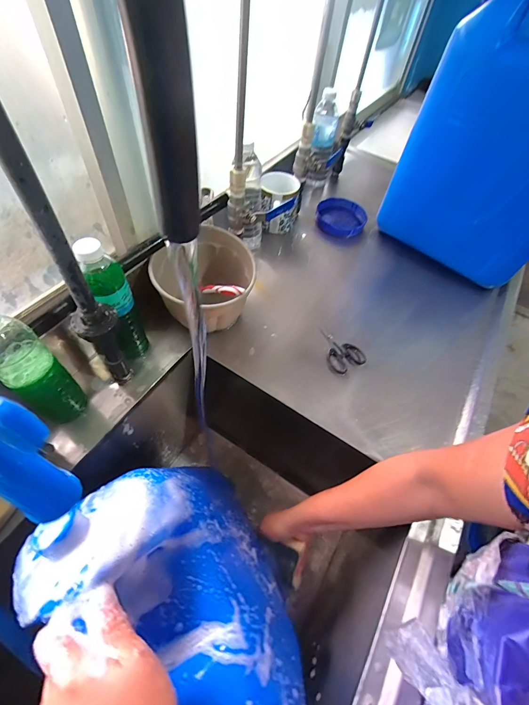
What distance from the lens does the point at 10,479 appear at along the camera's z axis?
116mm

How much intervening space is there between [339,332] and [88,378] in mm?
442

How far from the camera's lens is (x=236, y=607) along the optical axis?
0.318 metres

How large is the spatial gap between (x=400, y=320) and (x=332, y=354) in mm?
194

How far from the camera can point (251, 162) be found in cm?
59.4

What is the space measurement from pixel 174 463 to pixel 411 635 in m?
0.617

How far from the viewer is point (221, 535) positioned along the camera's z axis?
376 millimetres

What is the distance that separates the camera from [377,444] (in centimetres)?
50.7

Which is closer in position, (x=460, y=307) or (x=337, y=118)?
(x=460, y=307)

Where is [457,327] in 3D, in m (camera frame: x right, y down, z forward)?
(0.391, -0.051, 0.659)

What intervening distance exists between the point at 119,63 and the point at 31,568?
62.0 cm

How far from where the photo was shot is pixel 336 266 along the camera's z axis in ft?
2.391

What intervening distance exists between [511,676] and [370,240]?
0.736m

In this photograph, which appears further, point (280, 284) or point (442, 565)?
point (280, 284)

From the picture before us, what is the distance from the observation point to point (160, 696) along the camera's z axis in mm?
221

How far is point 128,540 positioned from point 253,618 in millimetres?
159

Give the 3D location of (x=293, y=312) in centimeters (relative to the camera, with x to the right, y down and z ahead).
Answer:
(5.7, -7.8, 63.5)

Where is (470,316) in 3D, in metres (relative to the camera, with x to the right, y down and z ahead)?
(0.429, -0.076, 0.677)

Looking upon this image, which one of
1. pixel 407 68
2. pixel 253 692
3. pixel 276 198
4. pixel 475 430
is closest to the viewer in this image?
pixel 253 692

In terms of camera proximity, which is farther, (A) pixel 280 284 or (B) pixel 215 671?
(A) pixel 280 284

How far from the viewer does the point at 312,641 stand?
0.517 m

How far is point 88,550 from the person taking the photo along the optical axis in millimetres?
269

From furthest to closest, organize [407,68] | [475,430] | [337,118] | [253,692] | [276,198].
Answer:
[407,68] > [337,118] > [276,198] > [475,430] > [253,692]
